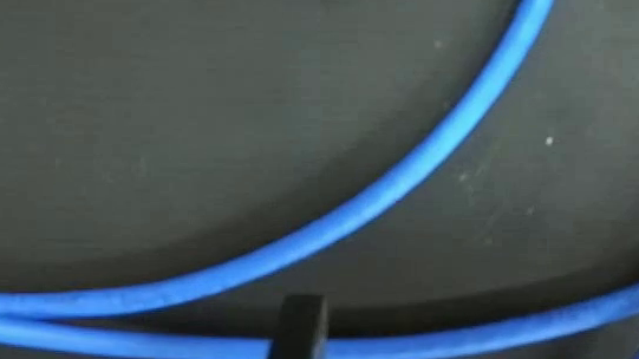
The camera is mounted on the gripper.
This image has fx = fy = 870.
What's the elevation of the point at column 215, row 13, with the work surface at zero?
Approx. 0.0 inches.
